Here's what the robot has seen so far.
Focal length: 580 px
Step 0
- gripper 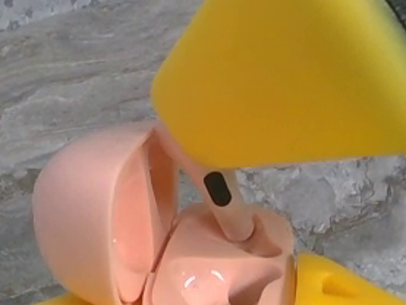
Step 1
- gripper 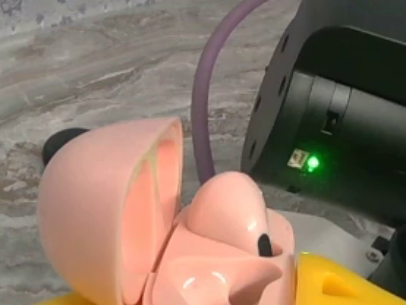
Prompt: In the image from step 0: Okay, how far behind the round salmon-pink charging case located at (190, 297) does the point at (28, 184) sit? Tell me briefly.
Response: Roughly 331 mm.

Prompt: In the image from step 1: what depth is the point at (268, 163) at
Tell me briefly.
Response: 180 mm from the camera.

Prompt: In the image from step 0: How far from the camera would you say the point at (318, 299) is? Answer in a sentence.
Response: It's roughly 79 mm from the lens.

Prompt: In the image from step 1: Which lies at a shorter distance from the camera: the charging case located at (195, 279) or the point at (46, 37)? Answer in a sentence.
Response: I'd say the charging case located at (195, 279).

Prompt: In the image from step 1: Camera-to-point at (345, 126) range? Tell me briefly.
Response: Roughly 168 mm.

